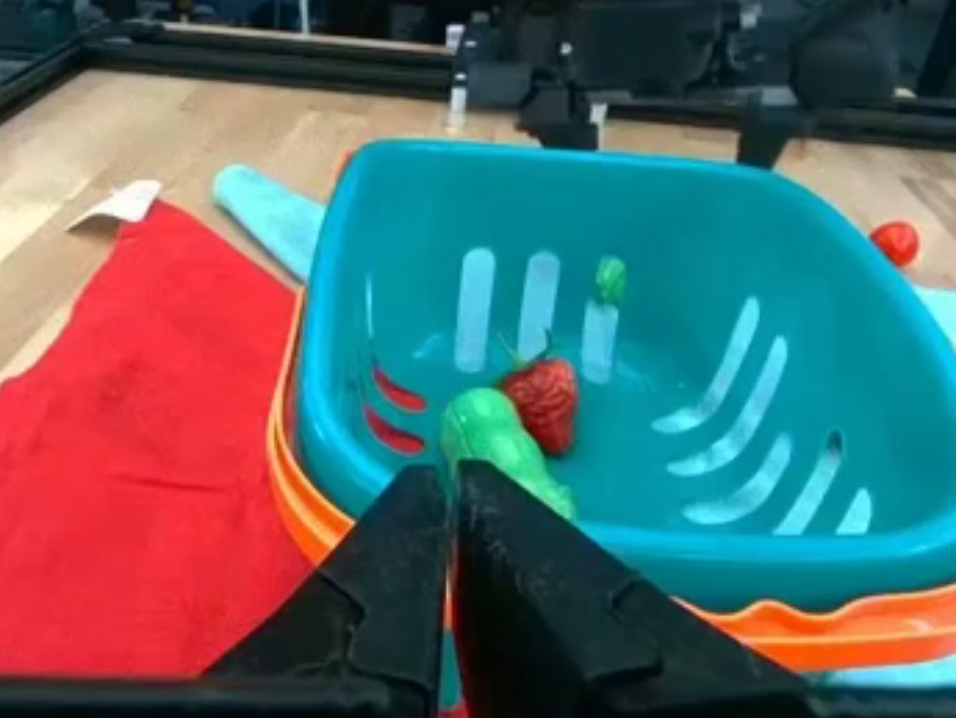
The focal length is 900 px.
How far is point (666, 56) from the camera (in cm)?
40.1
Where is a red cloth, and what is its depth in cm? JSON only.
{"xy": [90, 558], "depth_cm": 27.3}
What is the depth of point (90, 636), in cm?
24.9
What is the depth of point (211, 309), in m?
0.399
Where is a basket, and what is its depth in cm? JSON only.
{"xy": [780, 472], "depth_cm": 28.8}
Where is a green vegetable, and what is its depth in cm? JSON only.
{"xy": [483, 431], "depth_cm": 29.2}
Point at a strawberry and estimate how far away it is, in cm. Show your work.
Position in the image: (538, 383)
Endpoints: (526, 363), (572, 435)
Apparent span = √((572 − 526)² + (435 − 363)²) = 85 px
True span ≈ 3.1 cm
Depth = focal length × true span ÷ apparent span = 900 × 3.1 ÷ 85 = 32.8 cm
